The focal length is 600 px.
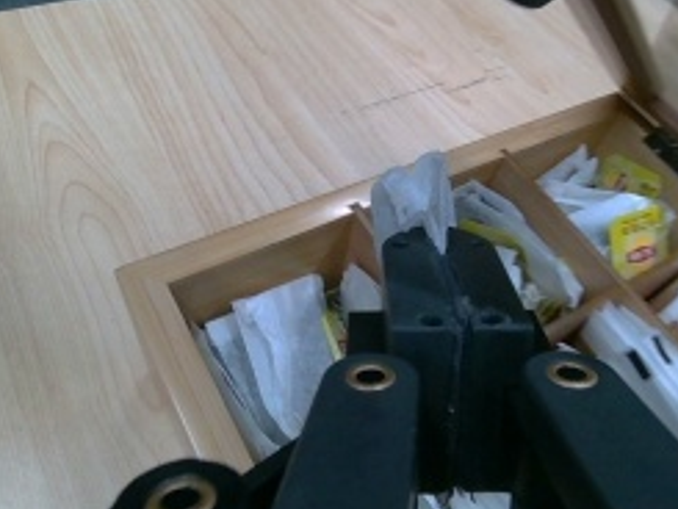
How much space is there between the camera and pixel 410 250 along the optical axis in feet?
0.357

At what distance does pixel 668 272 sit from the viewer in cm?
21.9

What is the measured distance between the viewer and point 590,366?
71mm

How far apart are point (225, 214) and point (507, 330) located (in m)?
0.232

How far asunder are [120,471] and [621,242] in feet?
0.695

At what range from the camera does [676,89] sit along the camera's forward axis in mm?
224

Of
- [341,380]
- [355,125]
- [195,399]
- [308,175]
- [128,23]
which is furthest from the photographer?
[128,23]

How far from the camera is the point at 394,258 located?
0.338 ft

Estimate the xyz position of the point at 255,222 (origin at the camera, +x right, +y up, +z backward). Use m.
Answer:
(-0.027, 0.011, -0.201)

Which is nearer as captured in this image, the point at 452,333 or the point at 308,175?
the point at 452,333

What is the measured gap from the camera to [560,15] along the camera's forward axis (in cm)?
43.3

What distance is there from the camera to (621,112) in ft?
0.847

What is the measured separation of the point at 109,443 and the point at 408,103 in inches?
9.41

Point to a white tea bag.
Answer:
[413,195]

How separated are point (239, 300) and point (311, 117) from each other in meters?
0.164

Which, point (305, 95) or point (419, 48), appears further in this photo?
point (419, 48)

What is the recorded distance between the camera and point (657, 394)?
180mm

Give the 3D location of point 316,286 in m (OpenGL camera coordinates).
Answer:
(-0.007, -0.011, -0.222)
